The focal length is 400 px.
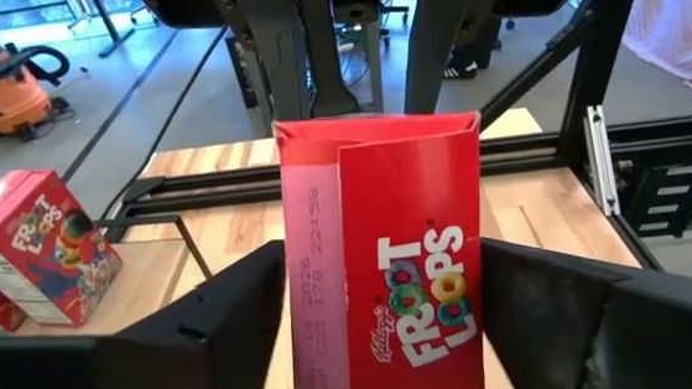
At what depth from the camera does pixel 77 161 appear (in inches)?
91.62

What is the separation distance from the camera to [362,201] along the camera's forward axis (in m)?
0.079

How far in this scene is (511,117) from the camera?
77.7cm

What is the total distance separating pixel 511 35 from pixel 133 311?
139.54 inches

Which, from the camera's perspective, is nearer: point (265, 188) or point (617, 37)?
point (617, 37)

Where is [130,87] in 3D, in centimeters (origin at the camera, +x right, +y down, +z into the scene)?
(-177.7, -88.4, 321.7)

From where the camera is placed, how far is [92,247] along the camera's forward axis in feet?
1.145

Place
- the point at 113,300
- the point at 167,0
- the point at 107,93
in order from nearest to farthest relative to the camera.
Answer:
the point at 167,0
the point at 113,300
the point at 107,93

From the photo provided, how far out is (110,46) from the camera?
13.154ft

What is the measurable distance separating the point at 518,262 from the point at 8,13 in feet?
17.549

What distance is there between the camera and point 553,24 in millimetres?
3326

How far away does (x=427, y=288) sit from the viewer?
83mm

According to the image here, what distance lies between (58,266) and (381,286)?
0.334m

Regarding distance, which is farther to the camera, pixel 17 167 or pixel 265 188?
pixel 17 167

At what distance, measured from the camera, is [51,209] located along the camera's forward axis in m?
0.307

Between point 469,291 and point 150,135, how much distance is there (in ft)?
9.305

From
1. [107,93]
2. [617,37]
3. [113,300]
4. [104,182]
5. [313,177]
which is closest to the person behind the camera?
[313,177]

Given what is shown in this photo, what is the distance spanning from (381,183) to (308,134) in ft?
0.060

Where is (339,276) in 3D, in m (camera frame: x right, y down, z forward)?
(-0.001, 0.017, 0.082)

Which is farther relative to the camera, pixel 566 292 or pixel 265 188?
pixel 265 188

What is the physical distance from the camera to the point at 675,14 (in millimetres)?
2483

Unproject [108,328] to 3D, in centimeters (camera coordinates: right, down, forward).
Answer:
(-20.5, 11.6, 33.8)

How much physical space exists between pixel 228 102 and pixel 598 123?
2603mm
